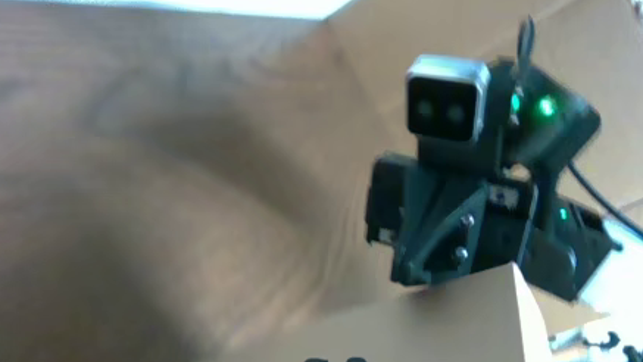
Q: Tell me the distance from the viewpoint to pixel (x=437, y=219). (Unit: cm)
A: 24.6
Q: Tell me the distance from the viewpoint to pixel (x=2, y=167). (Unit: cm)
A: 29.1
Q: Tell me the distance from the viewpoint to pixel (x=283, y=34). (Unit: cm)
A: 74.4
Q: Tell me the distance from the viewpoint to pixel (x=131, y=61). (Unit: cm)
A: 43.0
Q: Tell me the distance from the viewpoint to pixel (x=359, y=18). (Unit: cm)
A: 93.6
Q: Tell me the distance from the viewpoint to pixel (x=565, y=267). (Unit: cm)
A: 33.1
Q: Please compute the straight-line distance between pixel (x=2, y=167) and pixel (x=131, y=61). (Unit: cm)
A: 17.1
